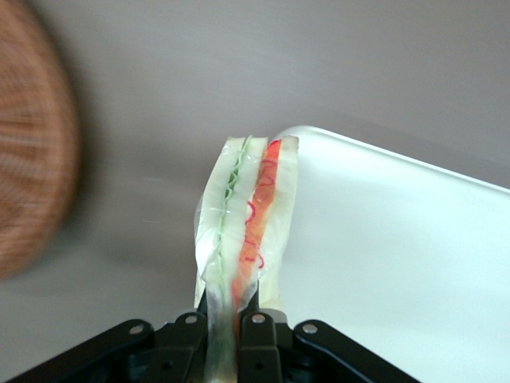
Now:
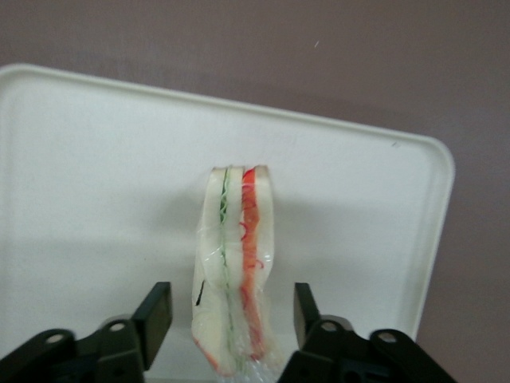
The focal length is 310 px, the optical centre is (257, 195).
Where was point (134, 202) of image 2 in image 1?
[355, 235]
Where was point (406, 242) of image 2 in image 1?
out of view
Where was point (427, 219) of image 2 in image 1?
out of view
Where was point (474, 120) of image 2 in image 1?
out of view
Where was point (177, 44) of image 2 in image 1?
[423, 117]
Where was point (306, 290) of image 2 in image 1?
on the gripper
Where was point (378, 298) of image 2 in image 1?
out of view
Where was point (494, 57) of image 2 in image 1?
out of view
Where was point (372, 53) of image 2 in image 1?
out of view
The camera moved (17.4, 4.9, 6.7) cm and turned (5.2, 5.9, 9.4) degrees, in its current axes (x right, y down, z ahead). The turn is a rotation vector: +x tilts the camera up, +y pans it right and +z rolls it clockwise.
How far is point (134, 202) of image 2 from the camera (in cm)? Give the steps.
In image 1: (355, 235)
Lens distortion: small
Without the rotation = (355, 235) rotated by (-5.2, -5.9, -9.4) degrees = (329, 249)
Shift in x = 329 - 134 = 195 px
Pixels from centre = 329 - 257 = 72 px
Depth = (focal length * move right - pixels from centre * move ahead) / shift = (310 * 17.4 - 72 * 6.7) / 195 = (5394 - 482.4) / 195 = 4911.6 / 195 = 25.2 cm
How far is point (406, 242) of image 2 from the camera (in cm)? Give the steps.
In image 1: out of view, so can't triangulate
Depth: about 28.9 cm
